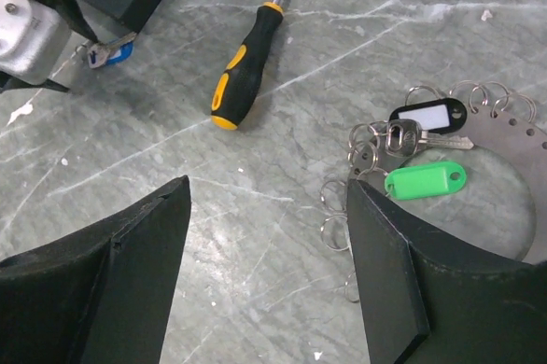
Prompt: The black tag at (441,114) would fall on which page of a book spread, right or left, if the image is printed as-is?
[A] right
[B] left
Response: A

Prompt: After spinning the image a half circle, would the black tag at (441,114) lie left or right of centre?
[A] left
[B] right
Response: A

